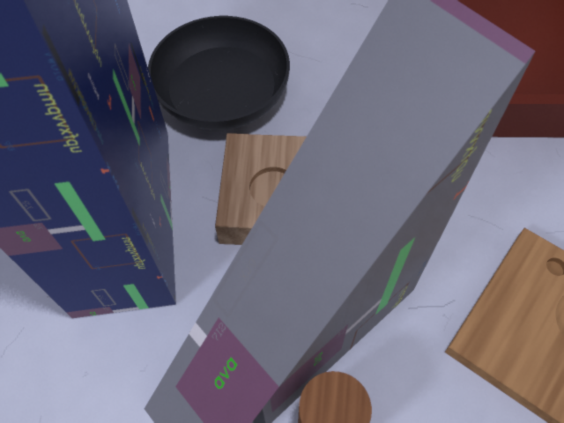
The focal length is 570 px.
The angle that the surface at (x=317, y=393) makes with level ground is 0°.
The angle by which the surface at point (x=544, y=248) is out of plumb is 90°.
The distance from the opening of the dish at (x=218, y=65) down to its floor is 18 mm.
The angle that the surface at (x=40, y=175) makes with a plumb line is 0°.
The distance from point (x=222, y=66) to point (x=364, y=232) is 218 mm.
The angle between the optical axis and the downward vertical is 30°.
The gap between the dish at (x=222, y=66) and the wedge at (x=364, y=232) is 86 mm.
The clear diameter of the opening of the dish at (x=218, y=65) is 83 mm.
